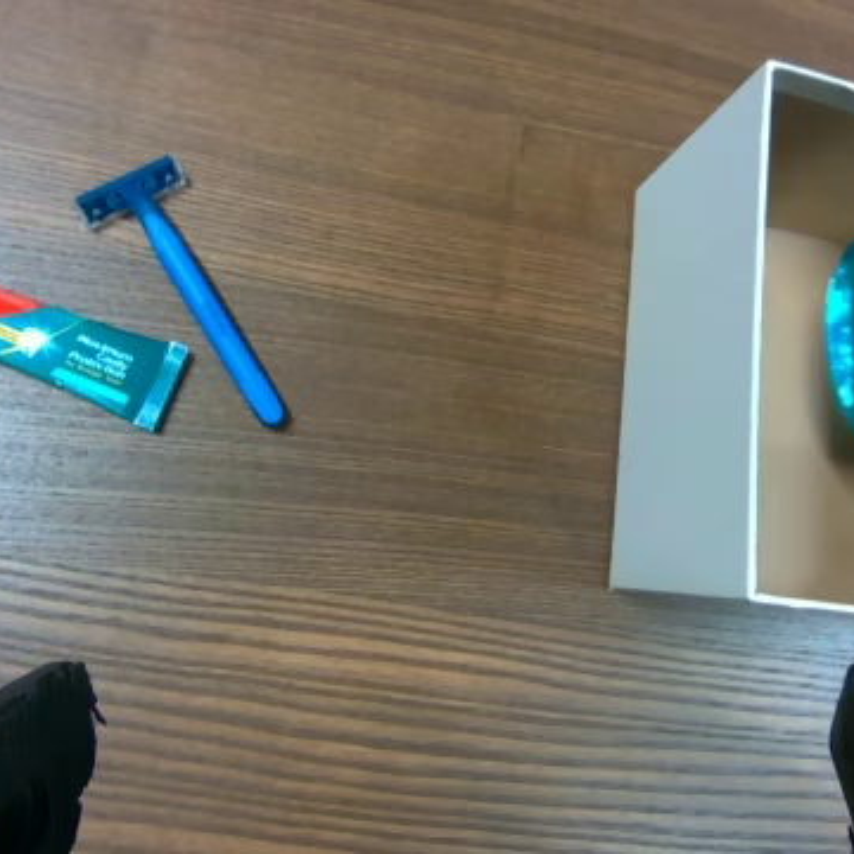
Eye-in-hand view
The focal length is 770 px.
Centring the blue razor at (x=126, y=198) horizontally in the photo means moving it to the right.
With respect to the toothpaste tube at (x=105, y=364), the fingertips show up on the right side of the frame.
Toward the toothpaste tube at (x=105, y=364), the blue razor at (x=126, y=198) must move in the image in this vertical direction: down.
